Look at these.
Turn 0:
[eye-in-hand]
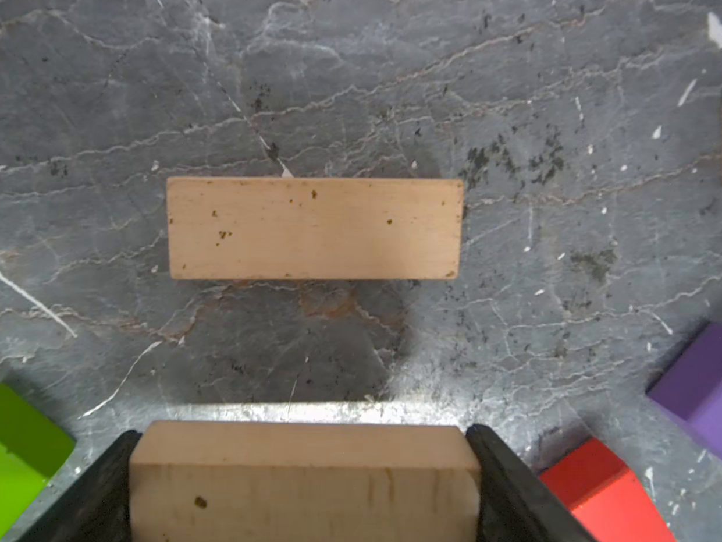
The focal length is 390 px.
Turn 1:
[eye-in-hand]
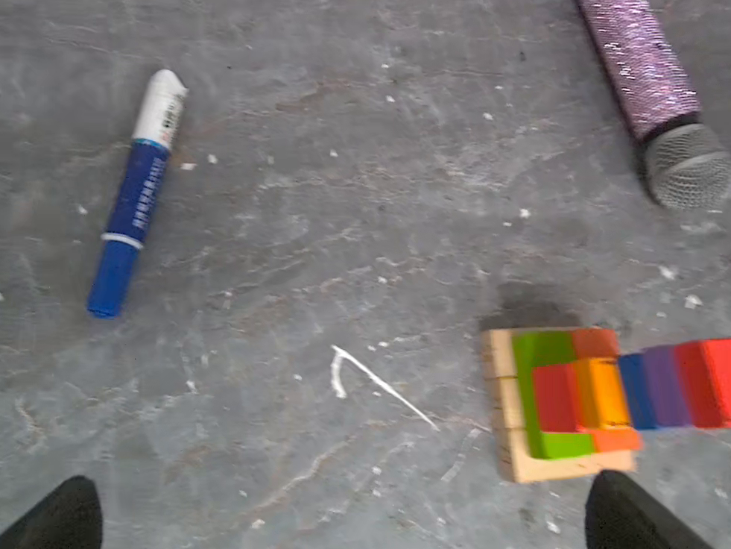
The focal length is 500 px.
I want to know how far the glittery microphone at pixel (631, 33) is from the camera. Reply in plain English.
Estimated at 35.9 cm.
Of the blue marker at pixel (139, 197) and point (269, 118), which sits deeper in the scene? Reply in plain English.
Point (269, 118) is farther.
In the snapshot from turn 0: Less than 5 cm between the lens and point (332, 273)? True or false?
False.
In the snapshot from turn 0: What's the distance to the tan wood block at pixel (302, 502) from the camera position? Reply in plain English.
It's roughly 8.5 cm from the lens.
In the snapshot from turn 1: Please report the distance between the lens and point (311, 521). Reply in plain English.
25.5 cm from the camera.
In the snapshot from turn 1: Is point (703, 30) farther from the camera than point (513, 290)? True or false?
True.
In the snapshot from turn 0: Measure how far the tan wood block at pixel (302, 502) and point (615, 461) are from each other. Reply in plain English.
Around 9.8 cm.
